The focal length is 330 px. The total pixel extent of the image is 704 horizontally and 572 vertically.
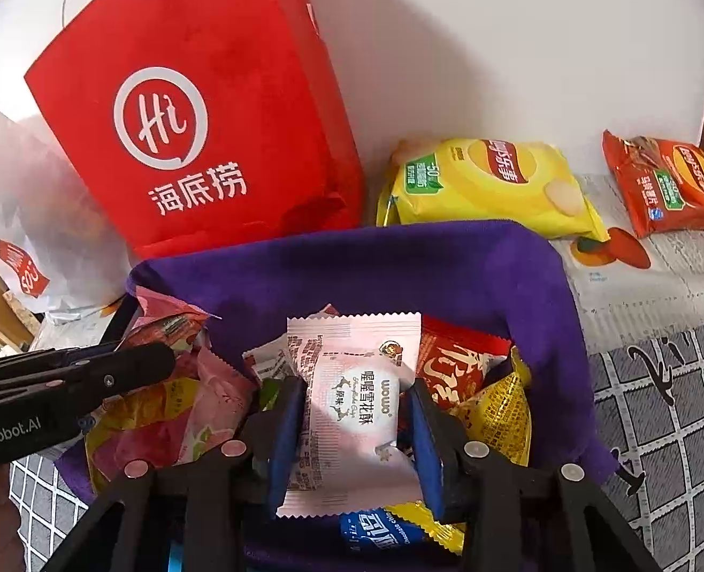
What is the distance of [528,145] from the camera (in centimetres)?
25.2

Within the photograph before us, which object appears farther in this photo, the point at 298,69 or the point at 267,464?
the point at 298,69

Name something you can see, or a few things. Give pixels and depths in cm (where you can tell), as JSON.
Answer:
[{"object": "white-and-pink snowflake-crisp packet", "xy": [352, 404], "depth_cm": 9.9}, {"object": "orange crisp bag", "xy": [668, 185]}, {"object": "yellow sachet", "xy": [501, 414], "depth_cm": 9.8}, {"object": "yellow crisp bag", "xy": [491, 185], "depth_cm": 22.7}, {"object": "red sachet", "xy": [453, 366], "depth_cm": 15.3}, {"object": "red paper bag", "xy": [197, 115], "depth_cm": 18.0}]

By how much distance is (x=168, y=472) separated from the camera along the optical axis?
0.07m

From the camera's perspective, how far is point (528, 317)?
0.17 metres

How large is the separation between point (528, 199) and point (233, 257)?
234 millimetres

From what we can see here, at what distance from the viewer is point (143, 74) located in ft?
0.50

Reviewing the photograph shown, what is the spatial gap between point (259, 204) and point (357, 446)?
188 mm

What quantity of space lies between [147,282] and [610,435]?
365 mm

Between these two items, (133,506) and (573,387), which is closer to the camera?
(133,506)

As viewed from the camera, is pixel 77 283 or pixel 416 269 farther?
pixel 77 283

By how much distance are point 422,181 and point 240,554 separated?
242mm

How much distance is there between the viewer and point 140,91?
6.34 inches

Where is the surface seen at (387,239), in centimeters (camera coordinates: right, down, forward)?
(2.4, -3.2, 22.3)

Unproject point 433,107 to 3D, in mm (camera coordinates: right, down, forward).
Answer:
(74, -166, 267)

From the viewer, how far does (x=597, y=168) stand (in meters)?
0.28

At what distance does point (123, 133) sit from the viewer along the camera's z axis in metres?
0.18

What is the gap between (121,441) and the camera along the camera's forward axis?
114mm
